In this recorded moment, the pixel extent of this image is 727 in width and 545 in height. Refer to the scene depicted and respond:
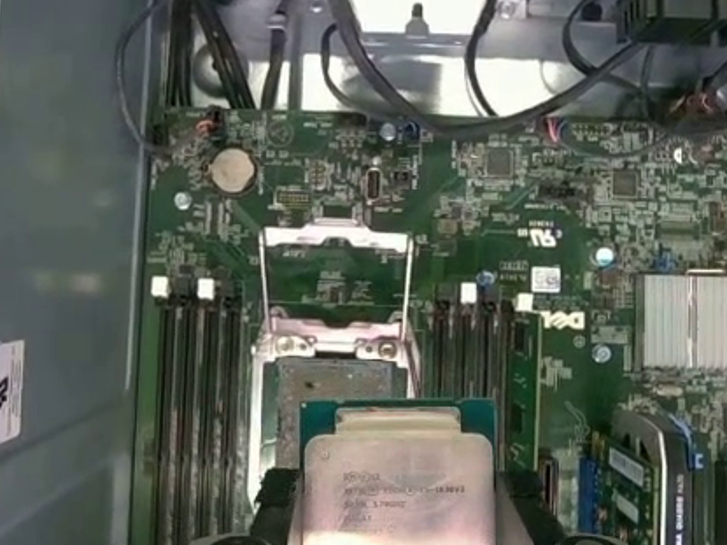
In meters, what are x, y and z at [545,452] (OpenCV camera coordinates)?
(0.082, 0.081, 0.319)

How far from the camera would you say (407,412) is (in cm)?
16.5

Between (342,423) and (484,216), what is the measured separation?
179 millimetres

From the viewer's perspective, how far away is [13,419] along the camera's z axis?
0.216 metres

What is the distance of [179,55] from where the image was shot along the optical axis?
0.334 metres

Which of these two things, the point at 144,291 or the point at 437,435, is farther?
the point at 144,291

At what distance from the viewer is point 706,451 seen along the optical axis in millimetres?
317

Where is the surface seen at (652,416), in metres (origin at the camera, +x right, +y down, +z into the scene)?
(0.112, 0.056, 0.273)

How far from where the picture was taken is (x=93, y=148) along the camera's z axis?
26.5 cm

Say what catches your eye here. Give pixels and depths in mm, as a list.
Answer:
- cpu cover (337,258): 320 mm

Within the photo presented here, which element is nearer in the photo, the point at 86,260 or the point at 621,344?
the point at 86,260

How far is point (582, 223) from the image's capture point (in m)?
0.319

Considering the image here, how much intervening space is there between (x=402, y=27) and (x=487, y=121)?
0.292 ft

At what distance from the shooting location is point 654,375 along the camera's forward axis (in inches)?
12.50

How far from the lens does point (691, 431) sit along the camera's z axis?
12.36 inches

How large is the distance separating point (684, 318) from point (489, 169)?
109mm

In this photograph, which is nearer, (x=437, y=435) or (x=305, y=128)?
(x=437, y=435)

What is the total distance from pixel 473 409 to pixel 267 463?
17.4 centimetres
